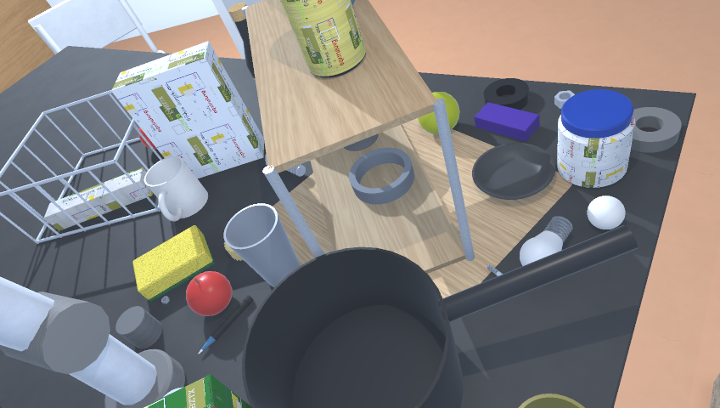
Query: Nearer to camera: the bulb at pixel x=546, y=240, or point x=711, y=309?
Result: The bulb at pixel x=546, y=240
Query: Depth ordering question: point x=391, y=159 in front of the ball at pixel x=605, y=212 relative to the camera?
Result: No
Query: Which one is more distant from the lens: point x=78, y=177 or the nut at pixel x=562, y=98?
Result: Point x=78, y=177
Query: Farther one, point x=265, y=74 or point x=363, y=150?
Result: Point x=363, y=150
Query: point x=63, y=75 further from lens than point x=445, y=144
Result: Yes
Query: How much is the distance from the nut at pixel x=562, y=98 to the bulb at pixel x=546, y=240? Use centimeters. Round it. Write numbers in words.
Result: Thirty-one centimetres
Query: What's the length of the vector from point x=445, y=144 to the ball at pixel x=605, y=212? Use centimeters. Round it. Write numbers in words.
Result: Twenty-three centimetres
